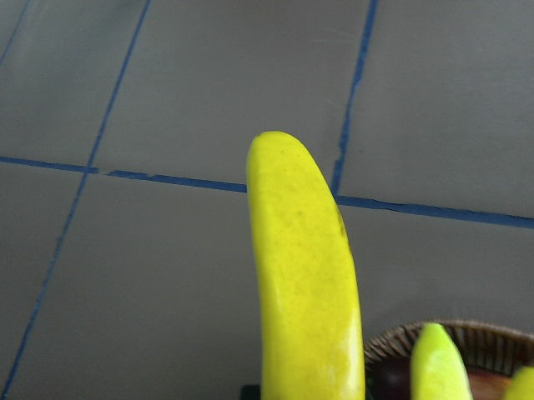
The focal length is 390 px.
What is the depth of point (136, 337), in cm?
46.4
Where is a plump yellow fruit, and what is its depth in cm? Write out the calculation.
Location: (306, 275)
Edges: (257, 269), (353, 263)
Apparent size = √((353 - 257)² + (269 - 263)²) = 96 px
Physical size ≈ 3.3 cm
Depth = focal length · physical size / apparent size = 390 · 3.3 / 96 = 13.4 cm
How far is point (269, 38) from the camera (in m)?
0.525
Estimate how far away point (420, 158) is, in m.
0.387
